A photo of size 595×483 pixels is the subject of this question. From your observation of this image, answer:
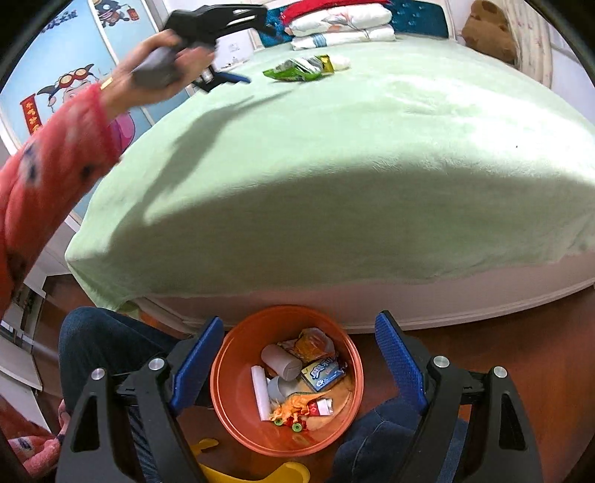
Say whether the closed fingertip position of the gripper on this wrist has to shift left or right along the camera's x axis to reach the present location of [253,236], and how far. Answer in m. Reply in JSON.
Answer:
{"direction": "left", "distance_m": 0.042}

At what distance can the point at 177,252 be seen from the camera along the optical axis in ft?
0.76

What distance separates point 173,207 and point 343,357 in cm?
37.2

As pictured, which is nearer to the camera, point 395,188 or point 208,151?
point 395,188

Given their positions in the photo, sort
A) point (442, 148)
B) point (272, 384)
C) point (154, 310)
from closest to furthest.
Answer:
point (442, 148), point (272, 384), point (154, 310)

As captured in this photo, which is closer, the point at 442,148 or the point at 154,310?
the point at 442,148

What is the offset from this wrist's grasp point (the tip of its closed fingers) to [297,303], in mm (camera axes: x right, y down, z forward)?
(-6, 34, 225)

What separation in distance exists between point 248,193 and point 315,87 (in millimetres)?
225

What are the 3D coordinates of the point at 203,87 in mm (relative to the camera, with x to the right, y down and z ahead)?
(-147, -260, 252)

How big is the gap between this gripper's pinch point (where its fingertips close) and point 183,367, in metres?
0.07

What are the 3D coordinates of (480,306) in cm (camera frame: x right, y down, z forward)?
(36.7, 9.7, 35.3)

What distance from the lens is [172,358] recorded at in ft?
0.24

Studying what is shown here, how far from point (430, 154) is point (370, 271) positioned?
0.14m

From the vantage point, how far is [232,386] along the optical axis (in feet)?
1.16

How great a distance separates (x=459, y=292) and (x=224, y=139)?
393mm

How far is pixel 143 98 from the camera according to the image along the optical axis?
142 mm

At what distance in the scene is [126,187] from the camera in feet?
0.86

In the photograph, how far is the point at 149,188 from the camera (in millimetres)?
222

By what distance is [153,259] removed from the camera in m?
0.25

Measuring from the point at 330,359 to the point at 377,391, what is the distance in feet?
0.67

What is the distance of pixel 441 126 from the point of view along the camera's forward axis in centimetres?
13.4

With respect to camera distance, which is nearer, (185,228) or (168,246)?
(185,228)

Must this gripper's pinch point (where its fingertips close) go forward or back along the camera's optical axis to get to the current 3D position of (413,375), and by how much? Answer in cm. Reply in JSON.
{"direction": "back", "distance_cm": 6.2}

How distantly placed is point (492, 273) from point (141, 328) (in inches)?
27.26

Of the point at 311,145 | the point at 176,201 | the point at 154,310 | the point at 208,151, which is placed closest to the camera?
the point at 311,145

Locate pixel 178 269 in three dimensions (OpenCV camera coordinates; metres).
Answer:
(-0.155, 0.013, 0.263)

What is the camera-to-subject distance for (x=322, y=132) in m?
0.16
